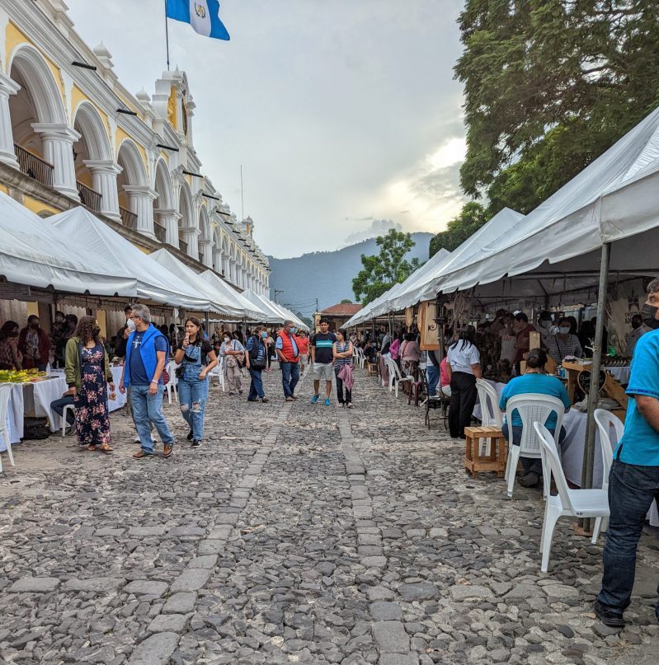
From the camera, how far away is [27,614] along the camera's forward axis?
2.75m

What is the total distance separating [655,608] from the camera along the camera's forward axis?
2.61 metres

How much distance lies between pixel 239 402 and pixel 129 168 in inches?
480

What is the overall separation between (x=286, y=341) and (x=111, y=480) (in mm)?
6141

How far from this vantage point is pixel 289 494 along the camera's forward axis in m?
4.76

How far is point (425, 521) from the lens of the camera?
4082 mm

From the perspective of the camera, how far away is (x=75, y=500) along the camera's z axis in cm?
456

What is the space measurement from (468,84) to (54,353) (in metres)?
11.6

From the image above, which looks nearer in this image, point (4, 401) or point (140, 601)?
point (140, 601)

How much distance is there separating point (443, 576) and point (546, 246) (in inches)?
104

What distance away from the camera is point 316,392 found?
11172mm

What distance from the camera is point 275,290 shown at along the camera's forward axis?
76250mm

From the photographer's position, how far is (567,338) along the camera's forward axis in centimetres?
800

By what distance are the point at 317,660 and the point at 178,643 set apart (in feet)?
2.36

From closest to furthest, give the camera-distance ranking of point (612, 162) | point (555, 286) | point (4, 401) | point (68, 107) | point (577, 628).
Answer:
1. point (577, 628)
2. point (612, 162)
3. point (4, 401)
4. point (555, 286)
5. point (68, 107)

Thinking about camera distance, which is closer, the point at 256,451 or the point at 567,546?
the point at 567,546

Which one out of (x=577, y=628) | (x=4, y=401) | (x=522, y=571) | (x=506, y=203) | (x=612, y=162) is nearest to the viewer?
(x=577, y=628)

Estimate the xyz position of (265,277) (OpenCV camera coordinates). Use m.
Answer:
(-8.18, -7.12, 62.69)

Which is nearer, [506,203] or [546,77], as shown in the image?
[546,77]

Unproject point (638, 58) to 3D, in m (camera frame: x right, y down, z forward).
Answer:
(6.25, -5.53, 9.83)

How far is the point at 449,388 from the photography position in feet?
23.7

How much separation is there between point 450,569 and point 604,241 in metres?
2.43

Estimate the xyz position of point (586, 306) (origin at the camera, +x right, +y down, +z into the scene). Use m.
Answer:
(6.76, -0.67, 12.78)
